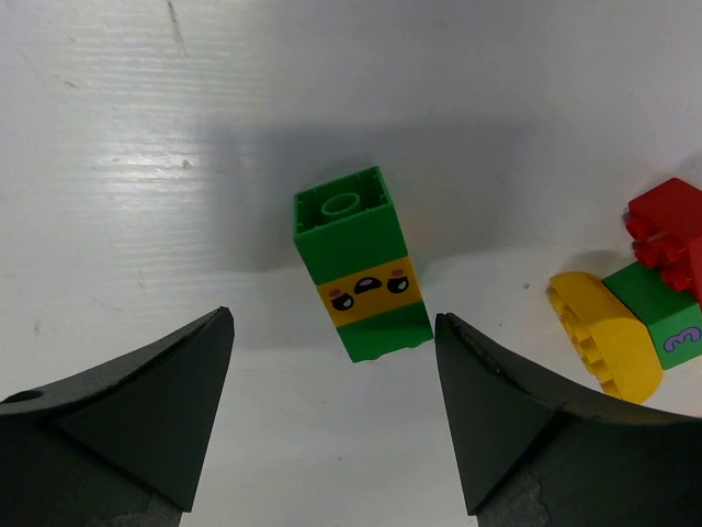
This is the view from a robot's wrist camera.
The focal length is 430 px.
> If someone wants the gripper to back off from the yellow arched lego near [610, 339], which way, left or right, should they move it in the camera's view?
left
> Which half of the picture (right or left) would you mask so that the green brick near [671, 315] disappears?
right
